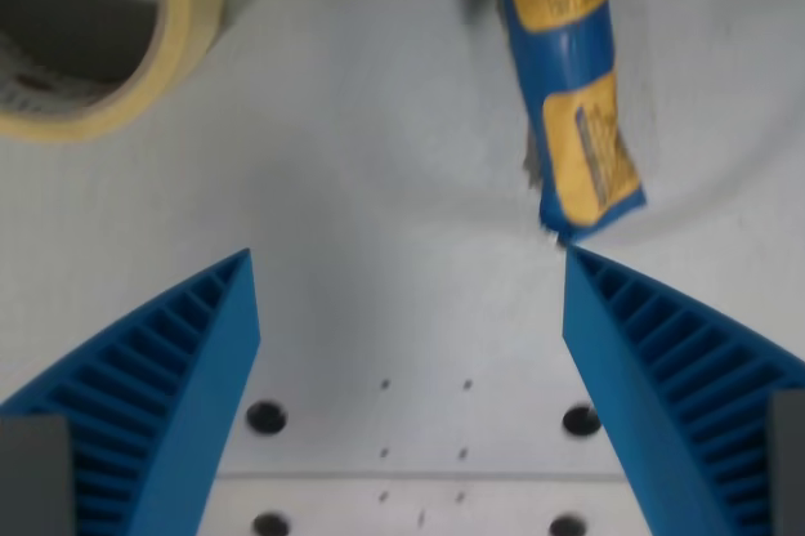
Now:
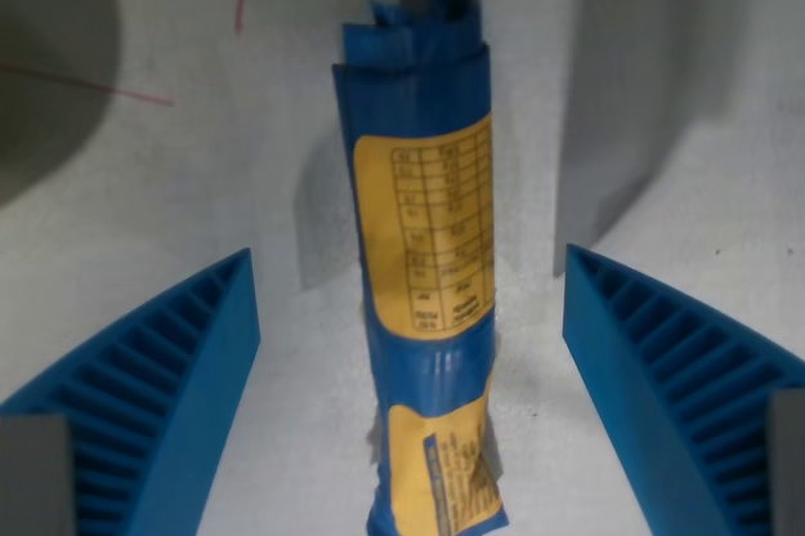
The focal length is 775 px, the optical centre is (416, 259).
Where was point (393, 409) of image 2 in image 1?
[545, 102]
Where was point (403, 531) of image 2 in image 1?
[568, 206]
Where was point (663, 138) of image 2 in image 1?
out of view
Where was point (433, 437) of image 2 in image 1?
[581, 108]
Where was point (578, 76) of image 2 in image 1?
out of view
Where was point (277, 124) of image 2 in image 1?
out of view
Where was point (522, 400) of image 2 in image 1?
[641, 104]
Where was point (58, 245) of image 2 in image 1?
[272, 44]
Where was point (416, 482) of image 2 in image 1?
[573, 156]
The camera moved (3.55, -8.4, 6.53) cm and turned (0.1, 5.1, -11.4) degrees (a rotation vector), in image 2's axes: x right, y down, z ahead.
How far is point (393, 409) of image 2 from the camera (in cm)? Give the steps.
Match in image 1: (545, 102)
Lens distortion: small
Without the rotation = (545, 102) rotated by (-0.1, -5.1, 11.4) degrees = (503, 127)
Disparity in y = 127 - 409 = -282 px
Pixels from centre = 127 - 259 = -132 px
Depth = (focal length · move down - pixels from centre · move ahead) / disparity = (775 · (-8.4) - (-132) · 6.53) / (-282) = (-6510 - (-861.96)) / (-282) = -5648.04 / (-282) = 20.0 cm
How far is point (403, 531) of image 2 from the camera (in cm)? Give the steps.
Match in image 1: (568, 206)
Lens distortion: small
Without the rotation = (568, 206) rotated by (-0.1, -5.1, 11.4) degrees = (505, 232)
Disparity in y = 232 - 531 = -299 px
Pixels from centre = 232 - 259 = -27 px
Depth = (focal length · move down - pixels from centre · move ahead) / disparity = (775 · (-8.4) - (-27) · 6.53) / (-299) = (-6510 - (-176.31)) / (-299) = -6333.69 / (-299) = 21.2 cm
